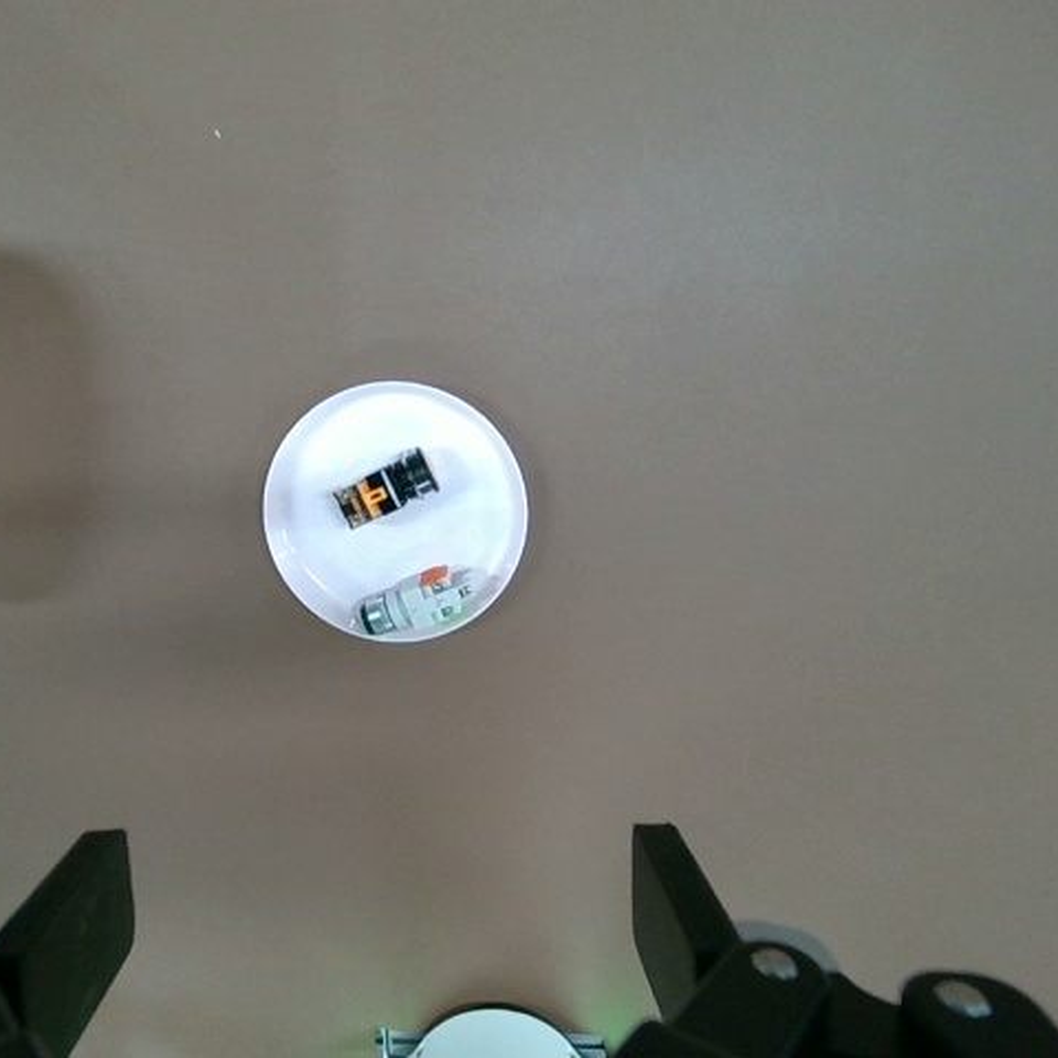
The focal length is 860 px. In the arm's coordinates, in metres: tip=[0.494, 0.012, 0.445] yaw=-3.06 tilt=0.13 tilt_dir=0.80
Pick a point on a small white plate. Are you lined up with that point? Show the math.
Small white plate: pixel (472, 523)
Going straight down, the gripper lands at: (476, 492)
Gap right in the image ≈ -0.002 m
Gap up in the image ≈ -0.022 m
Image right, in the arm's axes = (cos(yaw), sin(yaw)) = (cos(-3.06), sin(-3.06)) = (-0.997, -0.082)
Image up, in the arm's axes = (-sin(yaw), cos(yaw)) = (0.082, -0.997)
Move = gap right · image right + gap up · image up = -0.002 · (-0.997, -0.082) + (-0.022) · (0.082, -0.997) = (0.000, 0.022) m
Goal = tip + move = (0.494, 0.012) + (0.000, 0.022) = (0.494, 0.034) m
Distance to move = √(0.000² + 0.022²) = 0.022 m
Lined up (within 0.02 m)? 0.022 ≥ 0.02, so no
